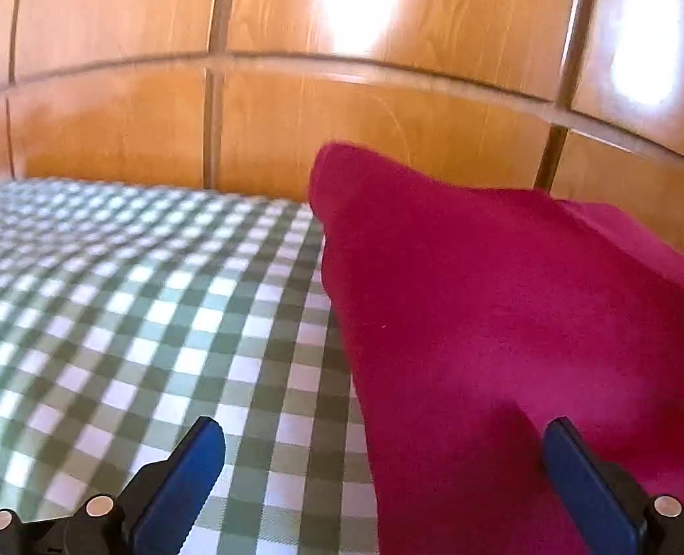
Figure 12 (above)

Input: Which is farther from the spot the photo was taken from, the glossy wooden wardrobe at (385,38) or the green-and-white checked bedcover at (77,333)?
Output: the glossy wooden wardrobe
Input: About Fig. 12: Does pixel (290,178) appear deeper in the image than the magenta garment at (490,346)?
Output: yes
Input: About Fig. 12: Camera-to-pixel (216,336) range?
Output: 21.2cm
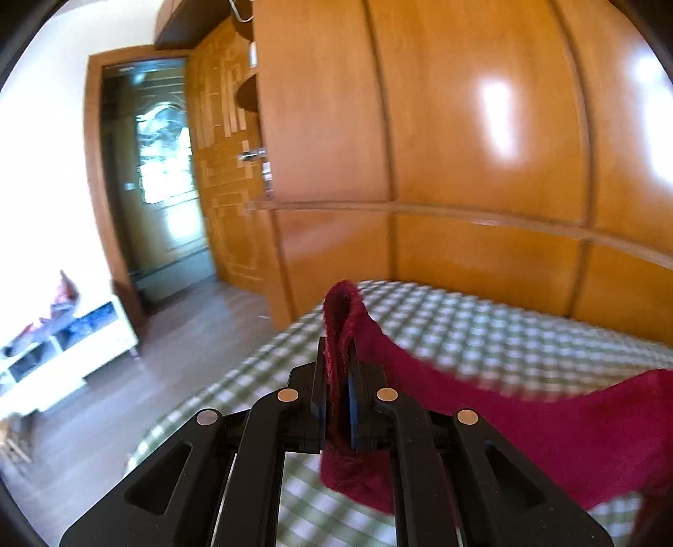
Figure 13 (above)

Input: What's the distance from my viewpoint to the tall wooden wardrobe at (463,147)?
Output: 34.0cm
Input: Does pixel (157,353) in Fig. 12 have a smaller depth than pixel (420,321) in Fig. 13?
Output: yes
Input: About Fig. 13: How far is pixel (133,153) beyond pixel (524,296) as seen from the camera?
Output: 149.3cm
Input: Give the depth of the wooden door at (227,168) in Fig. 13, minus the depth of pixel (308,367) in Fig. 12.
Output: 121.5cm
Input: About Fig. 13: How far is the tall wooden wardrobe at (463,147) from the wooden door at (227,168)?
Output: 147.8cm
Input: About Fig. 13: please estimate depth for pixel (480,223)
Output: 37.0cm
